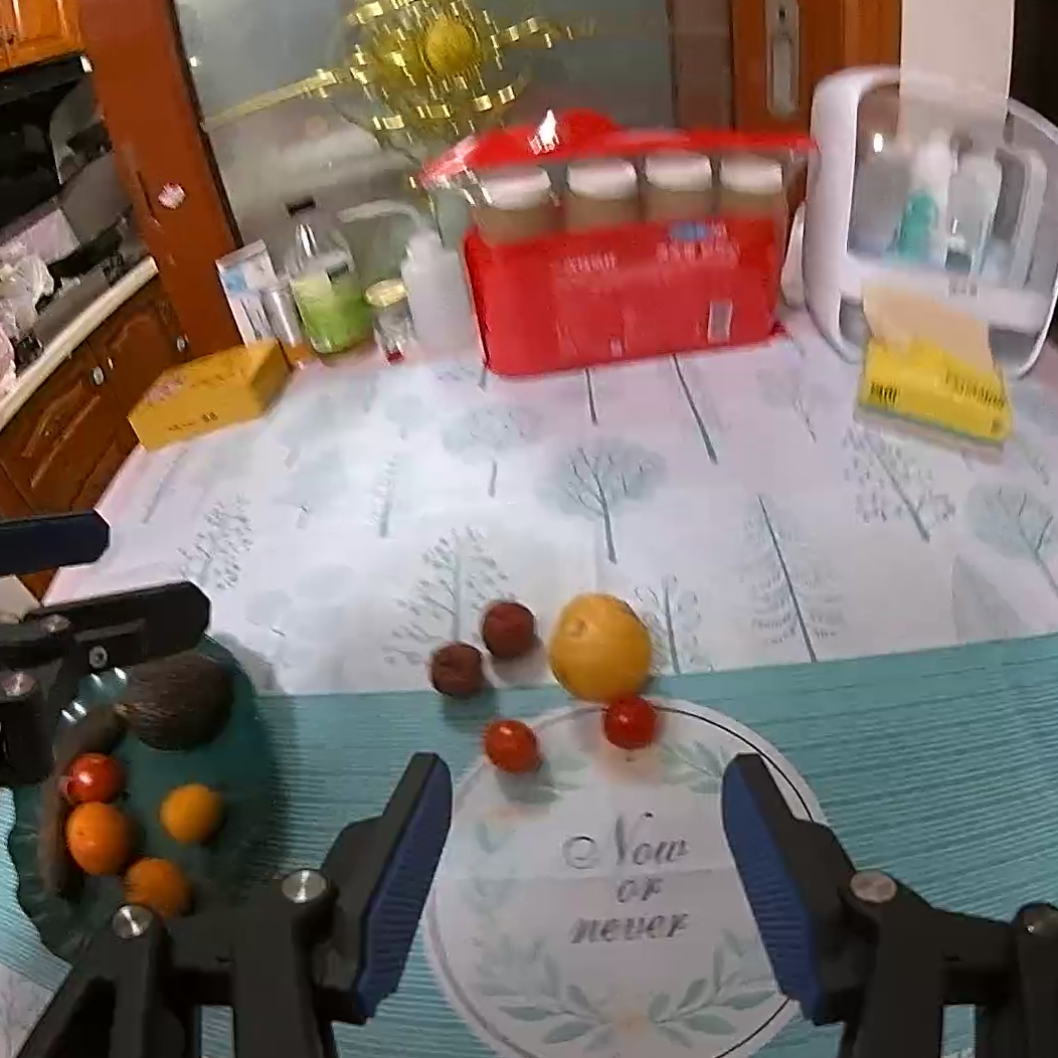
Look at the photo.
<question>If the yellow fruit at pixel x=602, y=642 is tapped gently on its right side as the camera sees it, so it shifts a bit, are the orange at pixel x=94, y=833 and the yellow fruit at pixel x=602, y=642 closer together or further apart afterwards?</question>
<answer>Closer together</answer>
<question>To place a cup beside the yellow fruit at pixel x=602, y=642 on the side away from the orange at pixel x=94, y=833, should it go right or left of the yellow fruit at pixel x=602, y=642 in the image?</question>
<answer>Right</answer>
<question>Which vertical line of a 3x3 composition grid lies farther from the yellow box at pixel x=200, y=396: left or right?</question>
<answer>Right</answer>
